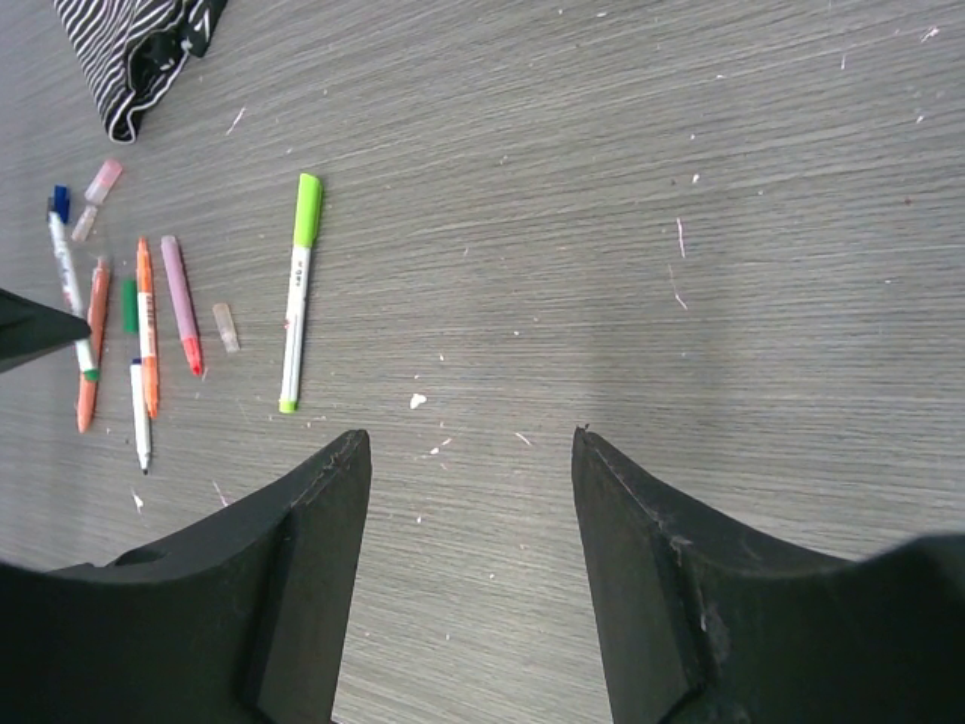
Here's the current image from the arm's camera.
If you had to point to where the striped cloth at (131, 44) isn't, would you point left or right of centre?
right

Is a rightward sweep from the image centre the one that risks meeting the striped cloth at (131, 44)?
no

